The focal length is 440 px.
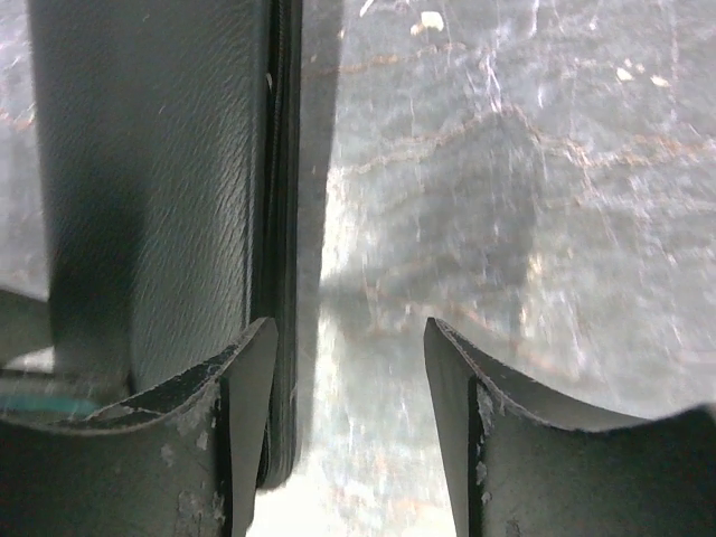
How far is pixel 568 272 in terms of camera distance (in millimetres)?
151

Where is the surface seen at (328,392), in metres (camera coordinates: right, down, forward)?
(-0.011, 0.051, 0.181)

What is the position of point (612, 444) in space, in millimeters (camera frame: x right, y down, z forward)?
(26, 18, 44)

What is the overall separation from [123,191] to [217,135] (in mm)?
43

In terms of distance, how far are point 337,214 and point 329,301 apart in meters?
0.035

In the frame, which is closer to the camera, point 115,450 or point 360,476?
point 115,450

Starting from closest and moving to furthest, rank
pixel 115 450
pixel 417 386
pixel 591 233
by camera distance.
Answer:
pixel 115 450, pixel 591 233, pixel 417 386

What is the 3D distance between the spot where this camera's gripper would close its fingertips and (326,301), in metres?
0.028

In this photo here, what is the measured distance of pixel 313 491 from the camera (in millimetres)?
192

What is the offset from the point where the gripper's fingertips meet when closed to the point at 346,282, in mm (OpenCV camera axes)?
(-2, -16, 22)

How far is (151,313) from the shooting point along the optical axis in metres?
0.160

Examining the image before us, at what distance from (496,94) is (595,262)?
6.7 centimetres

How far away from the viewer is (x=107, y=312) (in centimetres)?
16.7

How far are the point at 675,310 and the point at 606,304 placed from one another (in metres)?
0.021

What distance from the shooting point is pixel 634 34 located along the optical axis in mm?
135

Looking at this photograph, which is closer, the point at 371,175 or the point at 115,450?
the point at 115,450

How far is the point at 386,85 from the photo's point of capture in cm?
15.5

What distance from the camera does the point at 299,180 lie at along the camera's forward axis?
166 millimetres

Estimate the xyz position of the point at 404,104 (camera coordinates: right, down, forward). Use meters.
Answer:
(0.017, -0.058, 0.154)

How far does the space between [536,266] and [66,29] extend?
0.197m

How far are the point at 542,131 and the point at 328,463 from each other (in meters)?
0.155

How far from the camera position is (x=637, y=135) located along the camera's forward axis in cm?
13.9

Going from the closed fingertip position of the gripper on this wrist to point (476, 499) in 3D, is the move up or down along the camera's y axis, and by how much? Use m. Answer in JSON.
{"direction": "down", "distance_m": 0.027}

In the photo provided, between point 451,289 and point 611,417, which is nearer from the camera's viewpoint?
point 611,417

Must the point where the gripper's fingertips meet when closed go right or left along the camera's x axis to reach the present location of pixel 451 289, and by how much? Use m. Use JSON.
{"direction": "right", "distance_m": 0.037}

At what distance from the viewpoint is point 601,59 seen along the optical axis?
138 mm

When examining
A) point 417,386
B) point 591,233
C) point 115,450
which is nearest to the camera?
point 115,450
